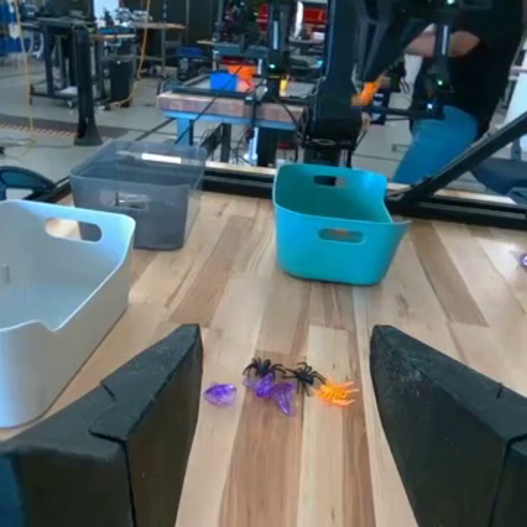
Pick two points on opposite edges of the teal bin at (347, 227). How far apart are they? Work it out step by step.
True span: about 12.9 cm
Edge pixels: (276, 218), (404, 232)
Apparent span = sqrt((404 - 276)^2 + (232 - 218)^2) = 129 px
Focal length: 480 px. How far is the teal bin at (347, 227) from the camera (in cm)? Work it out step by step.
Depth = focal length * true span / apparent span = 480 * 12.9 / 129 = 48.0 cm
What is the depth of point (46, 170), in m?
3.642
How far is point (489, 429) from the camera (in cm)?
6.3
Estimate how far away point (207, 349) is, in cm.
39.6
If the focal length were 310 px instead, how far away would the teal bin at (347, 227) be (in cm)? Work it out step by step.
Depth = focal length * true span / apparent span = 310 * 12.9 / 129 = 31.0 cm
